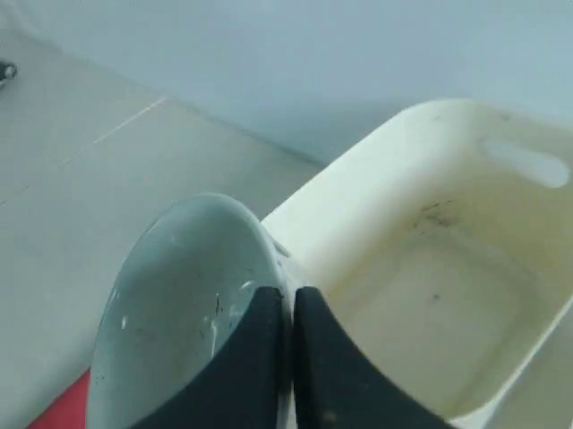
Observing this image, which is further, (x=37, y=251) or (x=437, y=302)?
(x=37, y=251)

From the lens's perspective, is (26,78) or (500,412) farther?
(26,78)

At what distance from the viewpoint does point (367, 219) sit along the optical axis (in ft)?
1.29

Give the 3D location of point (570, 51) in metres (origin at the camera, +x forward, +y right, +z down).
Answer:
(0.298, 0.192, -0.098)

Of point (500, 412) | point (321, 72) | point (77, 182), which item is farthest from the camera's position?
point (77, 182)

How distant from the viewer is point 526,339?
1.170 feet

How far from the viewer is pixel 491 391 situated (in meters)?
0.33

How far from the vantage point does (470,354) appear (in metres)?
0.36

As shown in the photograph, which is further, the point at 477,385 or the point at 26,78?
the point at 26,78

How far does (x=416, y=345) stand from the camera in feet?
1.22

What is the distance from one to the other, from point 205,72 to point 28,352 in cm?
40.0

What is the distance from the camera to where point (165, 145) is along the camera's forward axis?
0.66m

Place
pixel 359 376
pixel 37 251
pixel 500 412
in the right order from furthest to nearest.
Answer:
pixel 37 251 → pixel 500 412 → pixel 359 376

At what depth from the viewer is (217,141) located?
642 millimetres

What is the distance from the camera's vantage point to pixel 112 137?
27.70 inches

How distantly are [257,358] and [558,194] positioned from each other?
0.34 m

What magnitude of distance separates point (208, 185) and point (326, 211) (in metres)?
0.27

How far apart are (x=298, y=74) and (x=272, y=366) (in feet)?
1.46

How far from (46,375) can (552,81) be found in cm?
49.7

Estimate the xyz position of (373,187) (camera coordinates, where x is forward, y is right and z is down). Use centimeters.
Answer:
(37.7, 7.6, -0.9)

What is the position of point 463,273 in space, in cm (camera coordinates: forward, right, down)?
(41.0, 16.5, 7.1)

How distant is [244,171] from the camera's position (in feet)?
1.91
